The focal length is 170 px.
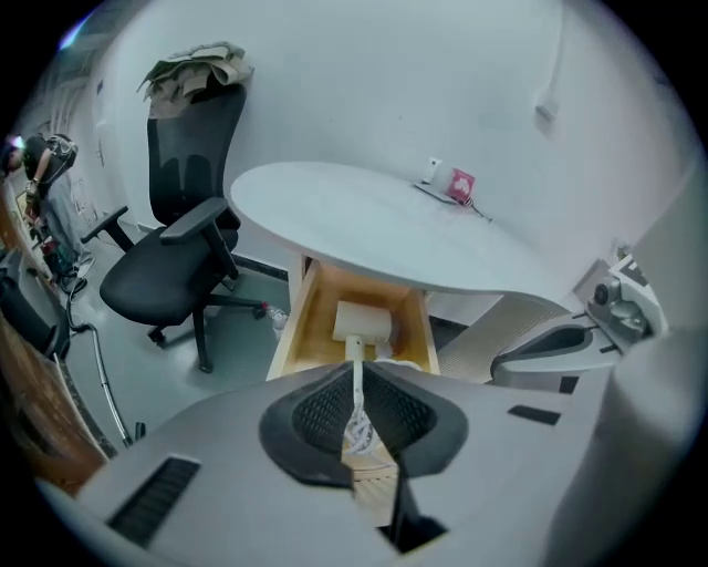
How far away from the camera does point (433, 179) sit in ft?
1.782

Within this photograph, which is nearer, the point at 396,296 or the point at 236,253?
the point at 396,296

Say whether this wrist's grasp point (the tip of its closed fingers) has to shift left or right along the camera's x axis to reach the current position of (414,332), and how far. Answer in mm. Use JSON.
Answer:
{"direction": "right", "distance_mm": 97}

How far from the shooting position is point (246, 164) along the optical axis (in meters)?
0.584

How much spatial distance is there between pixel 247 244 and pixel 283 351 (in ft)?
3.203

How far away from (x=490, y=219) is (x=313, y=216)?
73.6 centimetres

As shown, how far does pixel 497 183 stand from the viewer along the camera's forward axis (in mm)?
486

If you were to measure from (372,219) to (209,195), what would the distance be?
0.697 metres

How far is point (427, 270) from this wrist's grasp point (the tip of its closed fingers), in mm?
87

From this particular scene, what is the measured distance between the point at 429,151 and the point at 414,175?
0.107 meters

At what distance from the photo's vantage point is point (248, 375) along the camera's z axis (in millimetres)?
615

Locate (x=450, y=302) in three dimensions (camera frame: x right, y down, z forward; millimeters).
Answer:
(582, 127, 932)

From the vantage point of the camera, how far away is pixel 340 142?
50.9cm

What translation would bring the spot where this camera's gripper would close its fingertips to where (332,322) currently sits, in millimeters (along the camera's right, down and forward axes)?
(-55, 30, 224)

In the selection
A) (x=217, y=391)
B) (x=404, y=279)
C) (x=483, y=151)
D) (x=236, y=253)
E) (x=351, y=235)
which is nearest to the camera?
(x=404, y=279)

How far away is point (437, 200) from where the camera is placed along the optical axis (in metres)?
0.428

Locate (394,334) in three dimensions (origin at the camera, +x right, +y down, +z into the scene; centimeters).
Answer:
(6.9, 9.4, 28.3)

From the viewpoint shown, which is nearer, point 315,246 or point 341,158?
point 315,246

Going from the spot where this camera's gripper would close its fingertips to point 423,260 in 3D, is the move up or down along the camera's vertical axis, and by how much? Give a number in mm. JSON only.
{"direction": "up", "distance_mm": 73}

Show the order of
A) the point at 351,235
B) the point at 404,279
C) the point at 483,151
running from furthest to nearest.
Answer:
the point at 483,151, the point at 351,235, the point at 404,279

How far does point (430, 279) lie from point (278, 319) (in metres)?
0.679

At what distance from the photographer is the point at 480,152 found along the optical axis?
0.435 m

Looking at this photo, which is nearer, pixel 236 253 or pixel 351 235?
pixel 351 235

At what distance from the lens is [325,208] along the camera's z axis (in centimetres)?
17.9

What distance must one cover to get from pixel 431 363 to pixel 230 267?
2.192 ft

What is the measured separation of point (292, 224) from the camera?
0.138 metres

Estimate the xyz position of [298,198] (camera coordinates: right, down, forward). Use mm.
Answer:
(-69, -101, 184)
